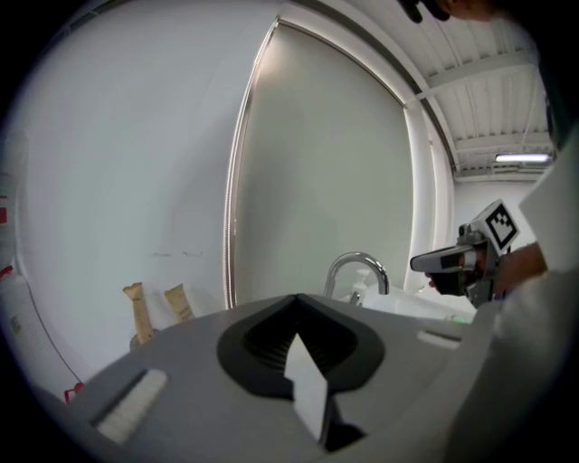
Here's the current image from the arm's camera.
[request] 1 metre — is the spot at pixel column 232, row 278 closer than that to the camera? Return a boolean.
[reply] True
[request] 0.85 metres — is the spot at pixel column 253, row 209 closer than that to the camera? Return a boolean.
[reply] True
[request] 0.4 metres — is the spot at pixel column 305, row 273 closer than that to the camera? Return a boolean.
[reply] False
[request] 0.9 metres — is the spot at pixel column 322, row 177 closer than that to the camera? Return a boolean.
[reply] True
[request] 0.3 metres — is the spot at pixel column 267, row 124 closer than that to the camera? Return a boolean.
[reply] False
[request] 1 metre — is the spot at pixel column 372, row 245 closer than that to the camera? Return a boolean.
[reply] True
